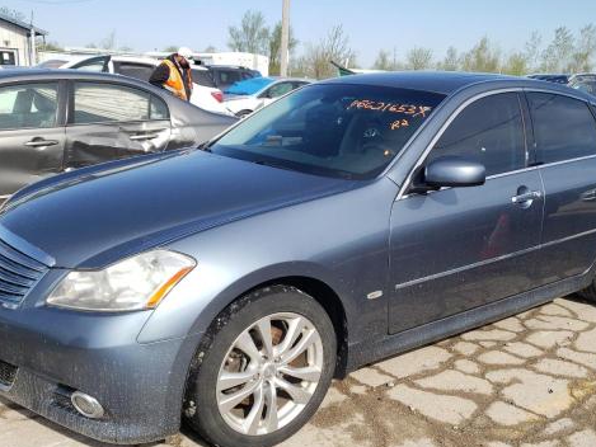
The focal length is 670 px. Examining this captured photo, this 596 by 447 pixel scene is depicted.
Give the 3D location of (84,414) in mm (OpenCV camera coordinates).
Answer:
(-807, 724, 2549)

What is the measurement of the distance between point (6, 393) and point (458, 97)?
2.59m

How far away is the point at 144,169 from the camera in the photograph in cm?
354

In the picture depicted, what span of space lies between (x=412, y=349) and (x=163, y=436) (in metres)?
1.58

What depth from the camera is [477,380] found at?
11.7 ft

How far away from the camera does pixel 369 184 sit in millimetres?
3125

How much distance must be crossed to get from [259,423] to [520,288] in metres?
1.86

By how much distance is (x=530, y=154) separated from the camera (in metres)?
3.88

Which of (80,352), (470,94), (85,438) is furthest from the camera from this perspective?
(470,94)

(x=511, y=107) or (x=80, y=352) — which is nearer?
(x=80, y=352)

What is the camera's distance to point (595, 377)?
12.0ft

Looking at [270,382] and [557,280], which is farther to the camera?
[557,280]

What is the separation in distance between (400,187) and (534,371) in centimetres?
141

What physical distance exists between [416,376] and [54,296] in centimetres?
195

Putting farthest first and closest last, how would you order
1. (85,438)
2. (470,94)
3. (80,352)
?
(470,94) → (85,438) → (80,352)

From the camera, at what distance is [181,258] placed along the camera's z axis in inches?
100

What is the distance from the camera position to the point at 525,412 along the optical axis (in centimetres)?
326

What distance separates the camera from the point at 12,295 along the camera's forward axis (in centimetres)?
268

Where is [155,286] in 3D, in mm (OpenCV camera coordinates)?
(-523, 232, 2490)

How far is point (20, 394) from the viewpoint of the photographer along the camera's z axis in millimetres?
2679

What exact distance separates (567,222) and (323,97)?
1.66m

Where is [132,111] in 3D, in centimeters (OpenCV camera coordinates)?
(-154, -105, 639)

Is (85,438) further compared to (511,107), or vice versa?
(511,107)
